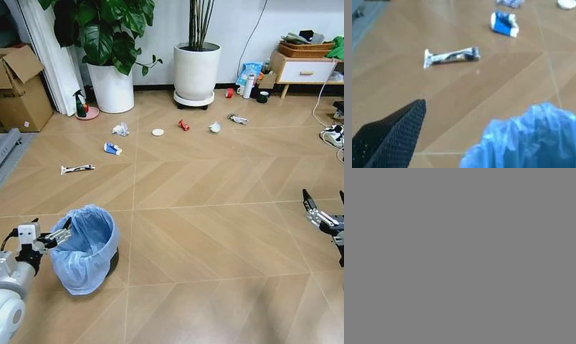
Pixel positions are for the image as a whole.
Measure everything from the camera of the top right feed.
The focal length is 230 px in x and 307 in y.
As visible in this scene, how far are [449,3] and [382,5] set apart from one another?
35.0 centimetres

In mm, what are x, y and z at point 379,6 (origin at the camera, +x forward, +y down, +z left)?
(1270, -299, 432)

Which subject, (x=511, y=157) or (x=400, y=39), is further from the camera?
(x=400, y=39)

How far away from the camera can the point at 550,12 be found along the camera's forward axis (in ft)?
3.58

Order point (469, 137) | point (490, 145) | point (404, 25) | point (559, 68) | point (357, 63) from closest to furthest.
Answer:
1. point (490, 145)
2. point (469, 137)
3. point (559, 68)
4. point (357, 63)
5. point (404, 25)

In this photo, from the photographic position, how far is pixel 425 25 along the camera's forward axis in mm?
1086

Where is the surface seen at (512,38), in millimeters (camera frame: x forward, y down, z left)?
(952, -145, -209)

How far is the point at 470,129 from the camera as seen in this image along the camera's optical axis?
25.17 inches

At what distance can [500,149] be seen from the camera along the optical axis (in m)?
0.29

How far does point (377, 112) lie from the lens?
72.2 cm

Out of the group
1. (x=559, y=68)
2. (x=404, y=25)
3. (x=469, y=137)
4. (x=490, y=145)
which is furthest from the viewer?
(x=404, y=25)

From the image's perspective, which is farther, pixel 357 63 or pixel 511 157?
pixel 357 63

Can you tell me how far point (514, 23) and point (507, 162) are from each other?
0.71 meters

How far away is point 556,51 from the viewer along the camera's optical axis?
2.813 feet

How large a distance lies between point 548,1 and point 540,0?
0.146 feet

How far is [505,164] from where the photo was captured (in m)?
0.31

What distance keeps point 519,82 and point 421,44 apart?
441mm

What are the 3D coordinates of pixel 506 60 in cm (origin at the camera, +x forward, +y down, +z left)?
(85.1, -6.8, -16.6)

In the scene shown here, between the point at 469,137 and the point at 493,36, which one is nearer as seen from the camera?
the point at 469,137

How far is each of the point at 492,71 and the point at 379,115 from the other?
15.05 inches

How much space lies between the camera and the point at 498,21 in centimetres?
97.5

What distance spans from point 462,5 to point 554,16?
0.47 m

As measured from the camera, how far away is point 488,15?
1119 mm
